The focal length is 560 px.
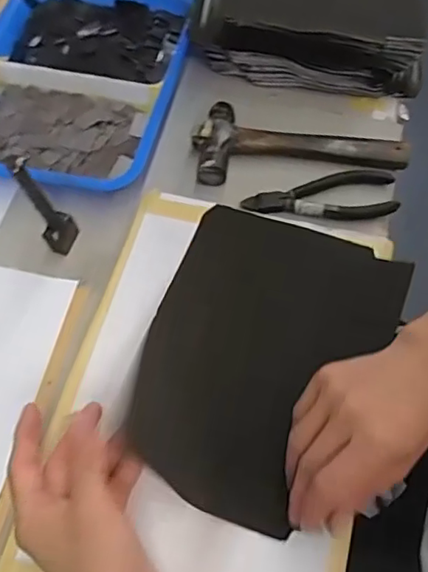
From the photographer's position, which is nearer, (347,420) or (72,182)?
(347,420)

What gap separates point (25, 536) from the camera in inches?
14.29

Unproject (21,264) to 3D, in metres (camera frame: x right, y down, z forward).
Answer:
(-0.173, -0.021, 0.528)

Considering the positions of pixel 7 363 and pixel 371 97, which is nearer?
pixel 7 363

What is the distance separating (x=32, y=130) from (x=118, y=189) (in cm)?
12.9

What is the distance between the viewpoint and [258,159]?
1.827 ft

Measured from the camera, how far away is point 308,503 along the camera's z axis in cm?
35.3

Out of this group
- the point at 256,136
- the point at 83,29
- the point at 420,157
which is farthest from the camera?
the point at 420,157

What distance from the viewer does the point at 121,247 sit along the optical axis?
0.53 meters

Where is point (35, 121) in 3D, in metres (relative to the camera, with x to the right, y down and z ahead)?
(-0.181, -0.170, 0.584)

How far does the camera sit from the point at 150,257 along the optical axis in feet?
1.69

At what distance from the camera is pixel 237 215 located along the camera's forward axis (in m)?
0.52

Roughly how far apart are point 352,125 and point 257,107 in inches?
3.99

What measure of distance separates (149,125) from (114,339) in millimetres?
223

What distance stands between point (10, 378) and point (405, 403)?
1.058 feet

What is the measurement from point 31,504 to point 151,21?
505 mm

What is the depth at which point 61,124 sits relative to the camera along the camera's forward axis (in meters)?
0.58

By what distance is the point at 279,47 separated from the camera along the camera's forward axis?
20.72 inches

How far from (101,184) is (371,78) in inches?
11.26

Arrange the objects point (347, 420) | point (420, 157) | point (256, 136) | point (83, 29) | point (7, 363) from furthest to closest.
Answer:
point (420, 157), point (83, 29), point (256, 136), point (7, 363), point (347, 420)

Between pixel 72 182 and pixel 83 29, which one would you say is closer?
pixel 72 182

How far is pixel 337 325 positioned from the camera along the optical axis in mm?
525

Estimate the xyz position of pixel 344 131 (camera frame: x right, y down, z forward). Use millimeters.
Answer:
(133, -156, 542)
